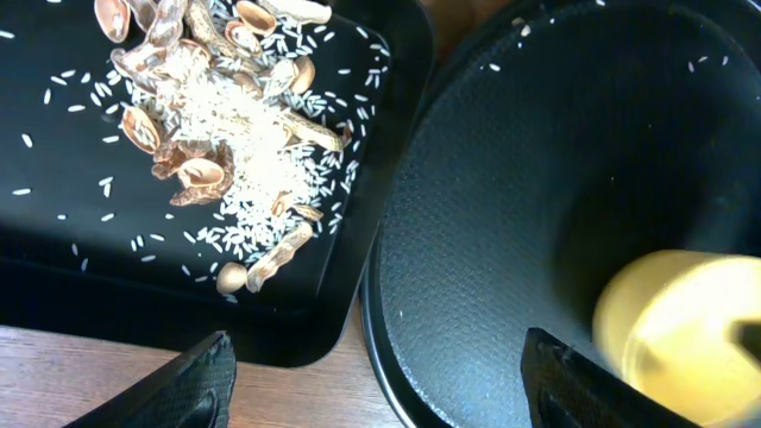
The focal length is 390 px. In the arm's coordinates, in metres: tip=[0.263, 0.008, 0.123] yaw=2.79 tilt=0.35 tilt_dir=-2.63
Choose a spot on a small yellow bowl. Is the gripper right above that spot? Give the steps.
Small yellow bowl: pixel (678, 302)
Spot straight below the gripper: (326, 229)
Gap right in the image ≈ 0.226 m
Gap up in the image ≈ -0.051 m
Image right, in the arm's axes = (cos(yaw), sin(yaw)) = (cos(2.79), sin(2.79)) = (-0.939, 0.344)
Image up, in the arm's axes = (-sin(yaw), cos(yaw)) = (-0.344, -0.939)
Move = gap right × image right + gap up × image up = 0.226 × (-0.939, 0.344) + (-0.051) × (-0.344, -0.939) = (-0.195, 0.126) m
Goal = tip + move = (0.263, 0.008) + (-0.195, 0.126) = (0.068, 0.134) m
Distance to move = √((-0.195)² + 0.126²) = 0.232 m
Lined up (within 0.02 m)? 0.232 ≥ 0.02, so no
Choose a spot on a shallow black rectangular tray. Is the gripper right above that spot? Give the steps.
Shallow black rectangular tray: pixel (131, 302)
Spot straight below the gripper: (326, 229)
Gap right in the image ≈ -0.101 m
Gap up in the image ≈ -0.032 m
Image right, in the arm's axes = (cos(yaw), sin(yaw)) = (cos(2.79), sin(2.79)) = (-0.939, 0.344)
Image up, in the arm's axes = (-sin(yaw), cos(yaw)) = (-0.344, -0.939)
Move = gap right × image right + gap up × image up = -0.101 × (-0.939, 0.344) + (-0.032) × (-0.344, -0.939) = (0.106, -0.005) m
Goal = tip + move = (0.263, 0.008) + (0.106, -0.005) = (0.369, 0.003) m
Distance to move = √(0.106² + (-0.005)²) = 0.106 m
Lined up (within 0.02 m)? 0.106 ≥ 0.02, so no
